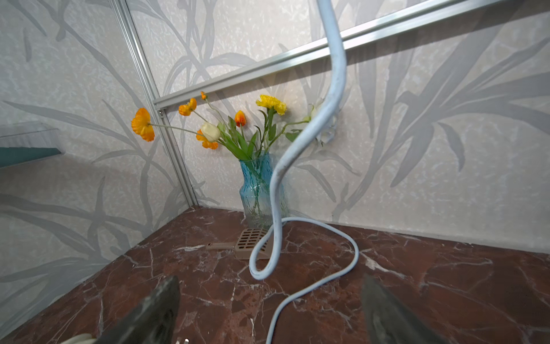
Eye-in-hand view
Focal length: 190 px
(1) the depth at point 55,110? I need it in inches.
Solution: Approx. 20.1 in
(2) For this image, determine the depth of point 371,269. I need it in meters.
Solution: Approx. 0.367 m
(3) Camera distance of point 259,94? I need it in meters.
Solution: Approx. 0.520 m
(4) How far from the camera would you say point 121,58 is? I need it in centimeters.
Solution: Approx. 63.4 cm
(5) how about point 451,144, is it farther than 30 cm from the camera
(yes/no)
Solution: Yes
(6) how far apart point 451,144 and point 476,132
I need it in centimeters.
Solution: Approx. 3.7 cm
